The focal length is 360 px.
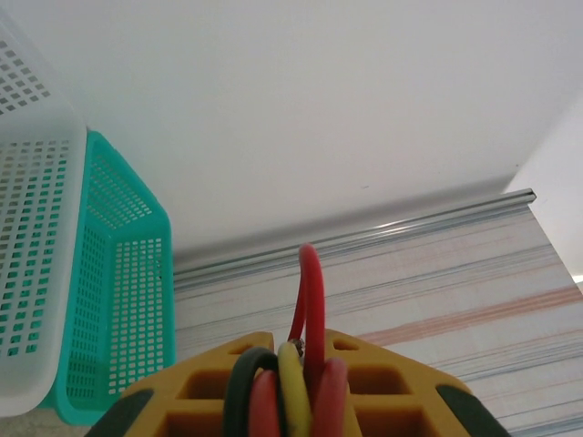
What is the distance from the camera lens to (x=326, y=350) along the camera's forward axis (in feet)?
0.255

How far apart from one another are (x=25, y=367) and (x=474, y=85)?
29.41 inches

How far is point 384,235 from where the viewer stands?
0.903m

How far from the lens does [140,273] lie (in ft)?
2.029

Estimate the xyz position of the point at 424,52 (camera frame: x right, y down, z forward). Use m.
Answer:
(0.216, -0.259, 0.556)

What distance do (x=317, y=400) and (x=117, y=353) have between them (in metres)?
0.581

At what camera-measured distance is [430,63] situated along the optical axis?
57.7 centimetres

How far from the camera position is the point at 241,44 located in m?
0.481

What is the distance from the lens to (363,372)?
0.233 ft

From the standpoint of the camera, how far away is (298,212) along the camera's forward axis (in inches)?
35.09

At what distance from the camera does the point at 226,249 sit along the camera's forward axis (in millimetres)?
940

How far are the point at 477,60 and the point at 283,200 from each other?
1.528 ft

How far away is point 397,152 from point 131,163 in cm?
53.2

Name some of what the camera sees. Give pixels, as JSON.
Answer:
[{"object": "cables", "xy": [310, 300]}]

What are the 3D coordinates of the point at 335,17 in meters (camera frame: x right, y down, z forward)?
(0.065, -0.270, 0.479)

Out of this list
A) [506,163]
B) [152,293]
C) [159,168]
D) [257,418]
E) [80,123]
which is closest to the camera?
[257,418]

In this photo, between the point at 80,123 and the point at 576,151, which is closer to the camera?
the point at 80,123

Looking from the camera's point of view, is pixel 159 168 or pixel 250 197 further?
pixel 250 197
